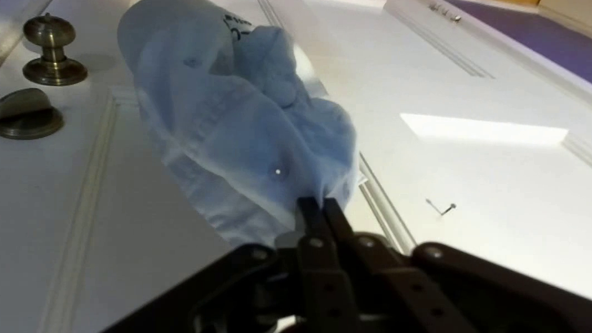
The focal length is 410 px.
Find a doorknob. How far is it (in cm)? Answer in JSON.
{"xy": [52, 69], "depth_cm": 46.5}
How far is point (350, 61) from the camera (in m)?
0.704
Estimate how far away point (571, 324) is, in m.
0.092
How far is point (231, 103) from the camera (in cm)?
16.8
